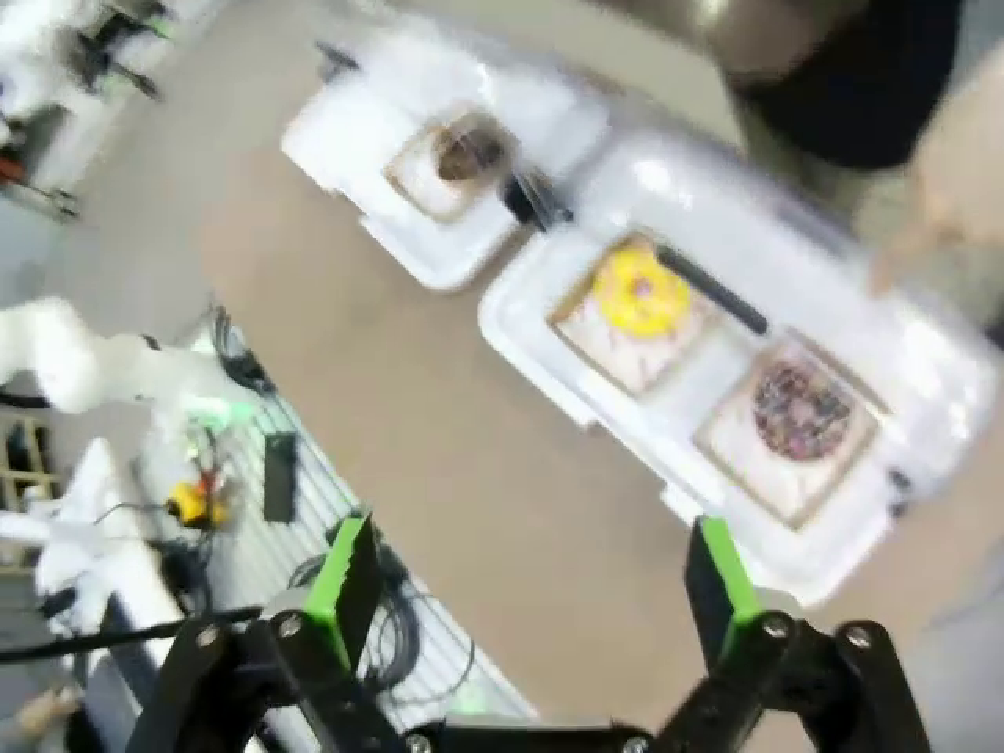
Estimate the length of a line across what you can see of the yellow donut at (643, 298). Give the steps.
Physical span: about 9.5 cm
Edges: (605, 262), (674, 328)
Span in pixels = sqrt((674 - 605)^2 + (328 - 262)^2) = 95 px
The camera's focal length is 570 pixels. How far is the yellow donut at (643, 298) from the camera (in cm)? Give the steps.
Distance from the camera = focal length * physical span / span in pixels = 570 * 9.5 / 95 = 57.0 cm
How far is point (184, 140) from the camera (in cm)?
254.3
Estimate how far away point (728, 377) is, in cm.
51.9
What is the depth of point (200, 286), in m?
2.149
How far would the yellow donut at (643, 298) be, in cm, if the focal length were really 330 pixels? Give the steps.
Distance from the camera = focal length * physical span / span in pixels = 330 * 9.5 / 95 = 33.0 cm
